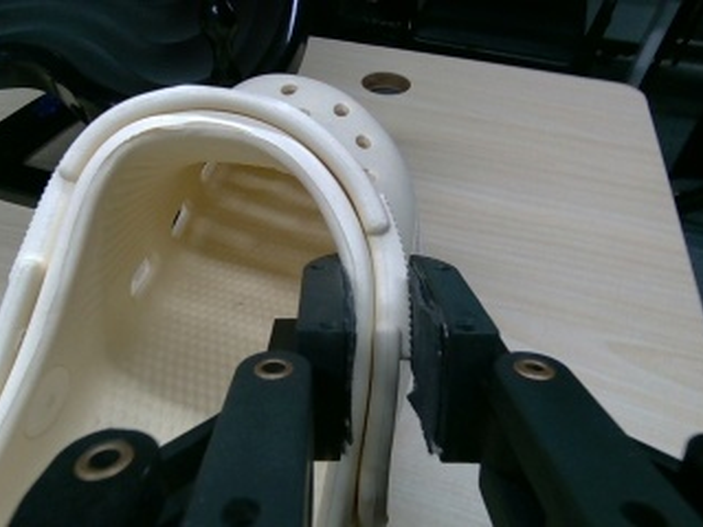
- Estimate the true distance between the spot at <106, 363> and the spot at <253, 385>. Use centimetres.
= 10.9
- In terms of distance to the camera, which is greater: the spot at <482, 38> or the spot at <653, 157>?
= spot at <482, 38>
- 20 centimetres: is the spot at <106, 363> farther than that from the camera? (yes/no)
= No.
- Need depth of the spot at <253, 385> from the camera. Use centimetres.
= 6.6
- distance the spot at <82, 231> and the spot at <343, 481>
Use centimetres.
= 8.2
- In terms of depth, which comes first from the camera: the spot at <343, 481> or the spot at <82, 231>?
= spot at <343, 481>
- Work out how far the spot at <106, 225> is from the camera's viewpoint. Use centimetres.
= 12.4
